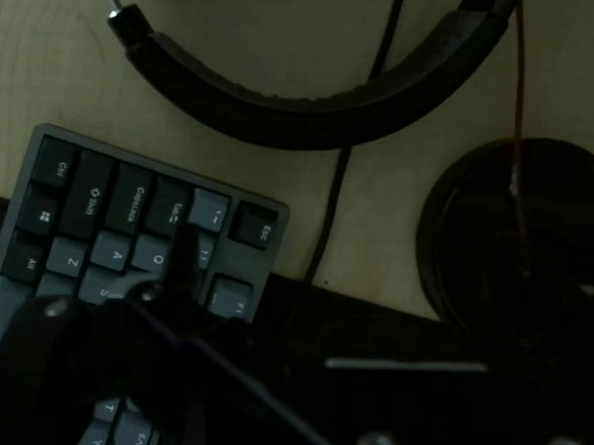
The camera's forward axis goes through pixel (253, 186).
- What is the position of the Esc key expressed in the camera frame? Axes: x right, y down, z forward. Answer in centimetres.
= (0.1, 1.8, 26.1)
